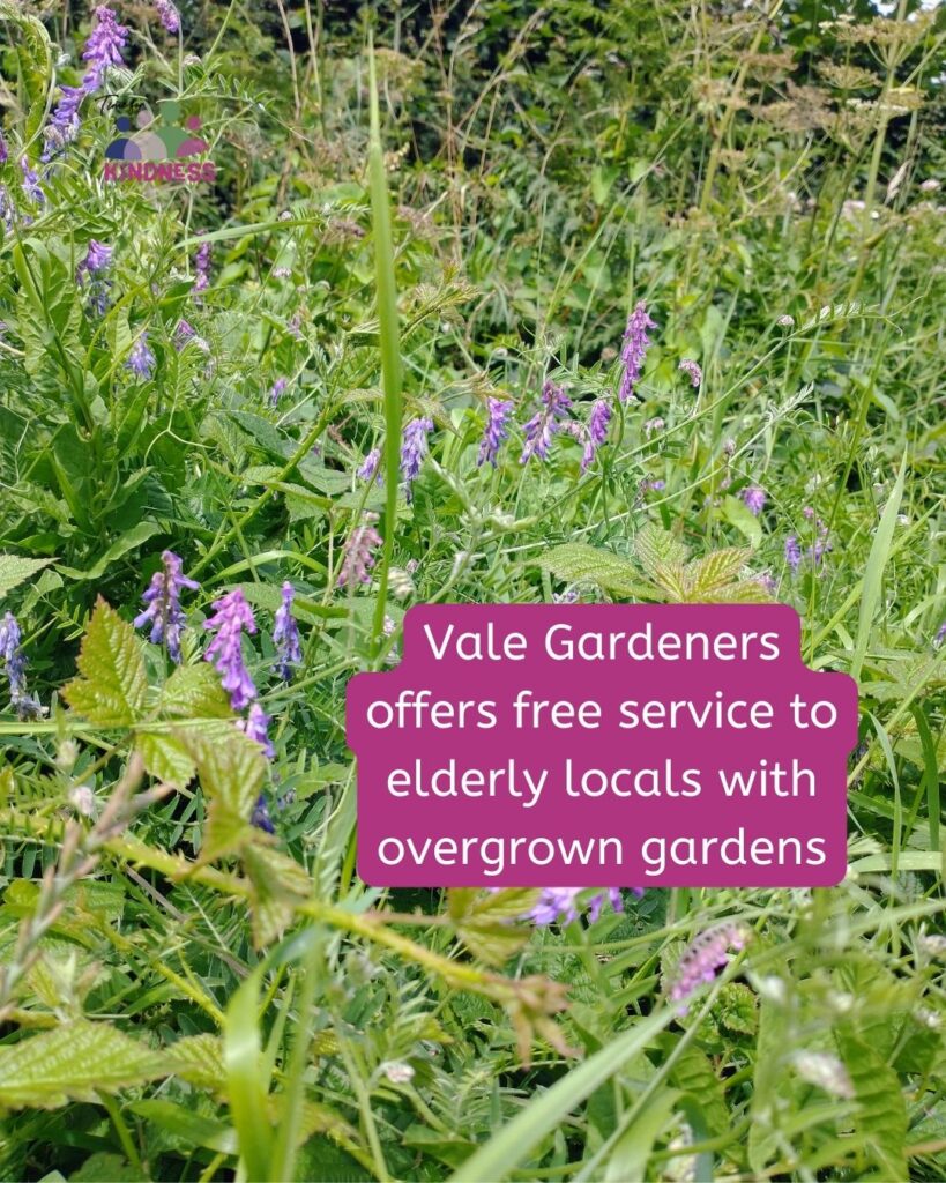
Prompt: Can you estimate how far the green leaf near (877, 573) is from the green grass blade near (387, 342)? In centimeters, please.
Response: 35.4 cm.

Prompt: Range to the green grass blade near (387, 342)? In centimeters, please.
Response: 68.5 cm.

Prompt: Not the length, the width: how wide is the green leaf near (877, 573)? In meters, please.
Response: 0.009 m.

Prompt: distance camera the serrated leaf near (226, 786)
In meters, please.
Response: 0.667 m.

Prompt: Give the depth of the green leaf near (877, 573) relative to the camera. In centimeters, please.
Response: 92.5 cm.

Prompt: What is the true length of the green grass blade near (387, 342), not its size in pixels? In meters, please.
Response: 0.231 m.

